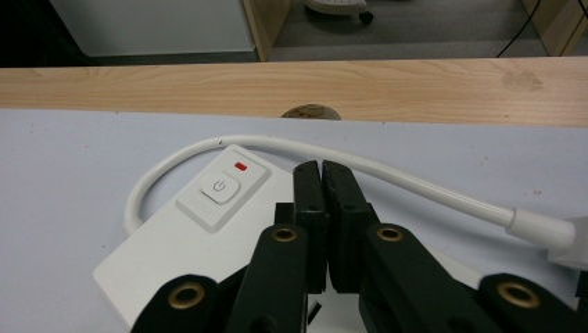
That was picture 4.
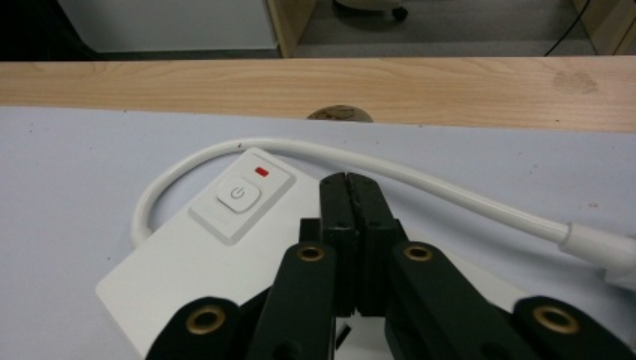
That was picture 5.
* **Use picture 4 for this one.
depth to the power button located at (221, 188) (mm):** 134
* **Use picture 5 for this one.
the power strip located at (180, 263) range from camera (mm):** 117
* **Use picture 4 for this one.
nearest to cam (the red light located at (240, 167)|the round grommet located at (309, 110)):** red light
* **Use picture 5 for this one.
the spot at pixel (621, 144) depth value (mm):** 149
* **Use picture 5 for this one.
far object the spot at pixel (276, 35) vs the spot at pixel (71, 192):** spot at pixel (276, 35)
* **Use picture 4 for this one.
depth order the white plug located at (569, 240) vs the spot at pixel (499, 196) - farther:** spot at pixel (499, 196)
